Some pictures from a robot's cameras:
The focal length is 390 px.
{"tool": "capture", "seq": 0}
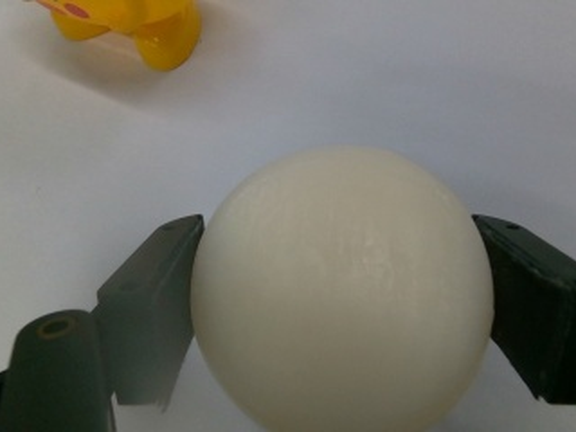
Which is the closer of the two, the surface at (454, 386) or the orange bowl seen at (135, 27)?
The surface at (454, 386) is in front.
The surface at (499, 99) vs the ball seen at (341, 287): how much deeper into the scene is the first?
101 mm more distance.
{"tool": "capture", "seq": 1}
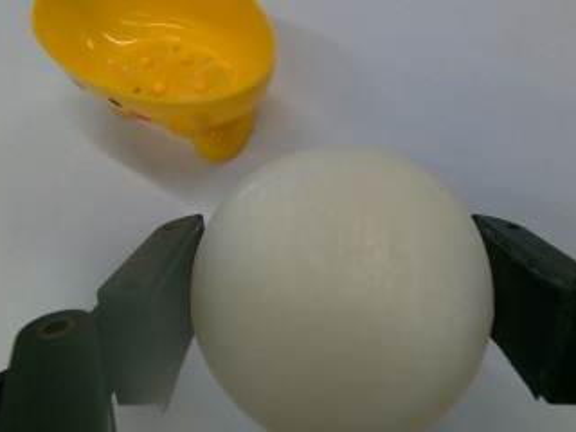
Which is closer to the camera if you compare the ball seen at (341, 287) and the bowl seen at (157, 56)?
The ball is the nearer one.
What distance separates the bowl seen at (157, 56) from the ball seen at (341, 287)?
Somewhere around 180 mm.
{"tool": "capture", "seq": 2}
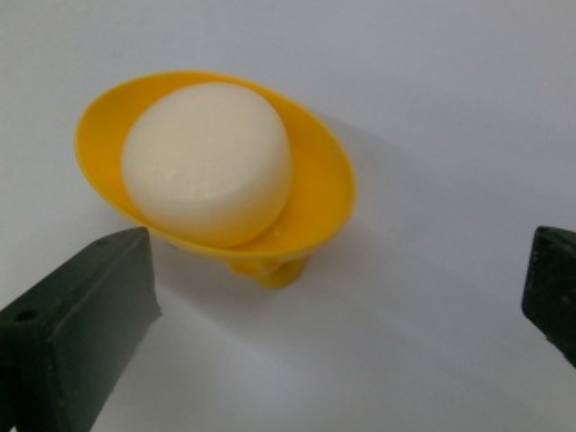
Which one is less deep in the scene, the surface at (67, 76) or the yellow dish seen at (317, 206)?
The yellow dish seen at (317, 206) is nearer the lens.
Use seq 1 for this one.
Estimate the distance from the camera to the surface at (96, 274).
The depth is 192 mm.
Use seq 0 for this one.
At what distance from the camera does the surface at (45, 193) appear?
It's 191 mm away.
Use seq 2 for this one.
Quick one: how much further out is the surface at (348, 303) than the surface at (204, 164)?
The gap is 33 mm.
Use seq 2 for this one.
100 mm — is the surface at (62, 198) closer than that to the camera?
no
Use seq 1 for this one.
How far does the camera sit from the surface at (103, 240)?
Roughly 198 mm.
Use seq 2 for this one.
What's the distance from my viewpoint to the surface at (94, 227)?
Somewhere near 216 mm.
